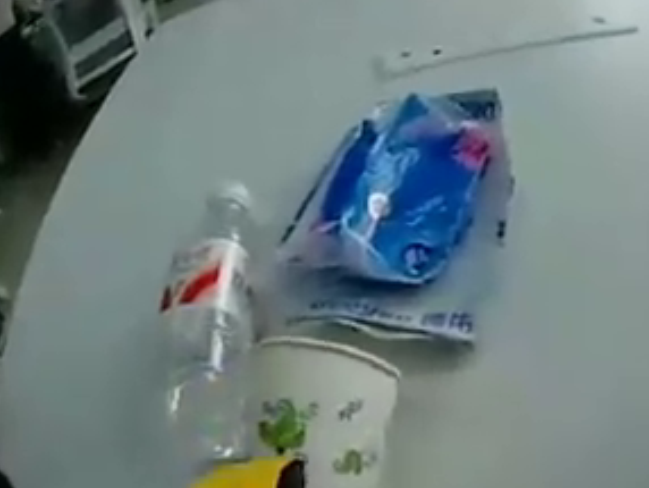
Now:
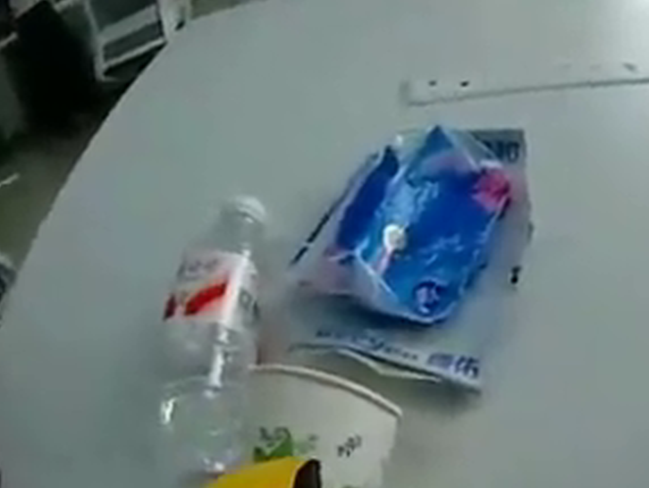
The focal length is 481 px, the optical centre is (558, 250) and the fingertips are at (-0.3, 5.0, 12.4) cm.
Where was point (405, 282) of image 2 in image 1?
[393, 247]
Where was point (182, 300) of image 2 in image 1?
[178, 290]
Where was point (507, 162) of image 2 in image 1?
[484, 121]
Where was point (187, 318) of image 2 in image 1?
[183, 308]
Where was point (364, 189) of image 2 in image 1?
[345, 162]
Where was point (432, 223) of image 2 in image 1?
[415, 187]
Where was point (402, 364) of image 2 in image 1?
[396, 326]
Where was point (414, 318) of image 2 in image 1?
[404, 281]
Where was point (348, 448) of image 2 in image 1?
[349, 412]
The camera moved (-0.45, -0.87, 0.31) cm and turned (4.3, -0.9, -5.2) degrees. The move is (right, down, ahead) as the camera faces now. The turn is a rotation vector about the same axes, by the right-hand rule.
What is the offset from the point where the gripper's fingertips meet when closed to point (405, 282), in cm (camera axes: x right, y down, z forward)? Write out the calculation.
Match in image 1: (393, 247)
Lens distortion: too large to triangulate
Estimated depth ≈ 25.6 cm
Right of the camera ≈ -8.5 cm
Down from the camera ≈ 1.8 cm
Offset = (right, down, depth) - fingertips = (-8.5, 1.8, 25.6) - (-0.3, 5.0, 12.4) = (-8.2, -3.2, 13.2) cm
If I closed now, would that point be between the fingertips? no
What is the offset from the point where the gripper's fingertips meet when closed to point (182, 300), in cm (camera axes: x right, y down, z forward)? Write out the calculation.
Match in image 1: (178, 290)
Lens distortion: too large to triangulate
Estimated depth ≈ 19.1 cm
Right of the camera ≈ -19.4 cm
Down from the camera ≈ 2.6 cm
Offset = (right, down, depth) - fingertips = (-19.4, 2.6, 19.1) - (-0.3, 5.0, 12.4) = (-19.1, -2.4, 6.7) cm
If I closed now, would that point be between the fingertips? no
